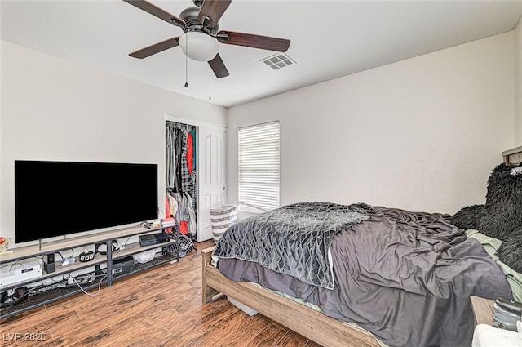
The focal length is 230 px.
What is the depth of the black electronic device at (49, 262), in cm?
229.1
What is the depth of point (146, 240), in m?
3.06
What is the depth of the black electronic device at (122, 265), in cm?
283.2
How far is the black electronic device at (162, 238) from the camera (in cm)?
321.7
